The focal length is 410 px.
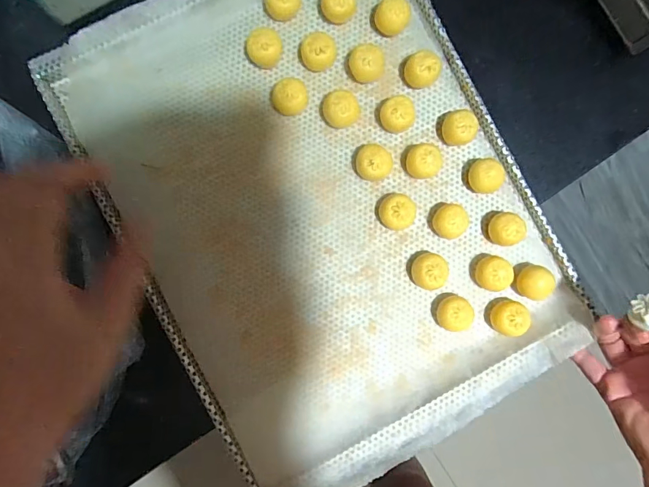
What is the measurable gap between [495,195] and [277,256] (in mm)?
192

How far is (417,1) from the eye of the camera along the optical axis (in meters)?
0.342

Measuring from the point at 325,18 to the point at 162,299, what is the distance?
0.264m

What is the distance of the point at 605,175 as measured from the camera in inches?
46.60

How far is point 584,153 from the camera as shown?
0.363 meters

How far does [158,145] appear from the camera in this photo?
0.325 metres

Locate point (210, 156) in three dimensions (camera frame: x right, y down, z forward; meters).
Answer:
(-0.093, -0.071, 0.330)

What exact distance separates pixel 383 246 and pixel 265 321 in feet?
0.373

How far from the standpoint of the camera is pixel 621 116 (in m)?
0.360

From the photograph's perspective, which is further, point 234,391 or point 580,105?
point 580,105

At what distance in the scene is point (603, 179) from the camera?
3.880 ft

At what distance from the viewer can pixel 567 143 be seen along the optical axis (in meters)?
0.362

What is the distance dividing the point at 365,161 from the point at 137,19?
21.0 centimetres

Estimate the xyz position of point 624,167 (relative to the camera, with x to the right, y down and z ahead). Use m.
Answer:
(0.881, -0.222, 1.195)

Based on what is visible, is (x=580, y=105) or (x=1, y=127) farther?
(x=580, y=105)

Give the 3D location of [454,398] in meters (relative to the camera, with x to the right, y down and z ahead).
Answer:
(0.103, 0.123, 0.322)

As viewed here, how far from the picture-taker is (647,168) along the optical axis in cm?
120.5

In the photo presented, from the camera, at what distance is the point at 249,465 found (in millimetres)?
314

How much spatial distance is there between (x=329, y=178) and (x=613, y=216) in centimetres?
120.7

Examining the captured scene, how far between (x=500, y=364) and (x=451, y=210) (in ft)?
0.427
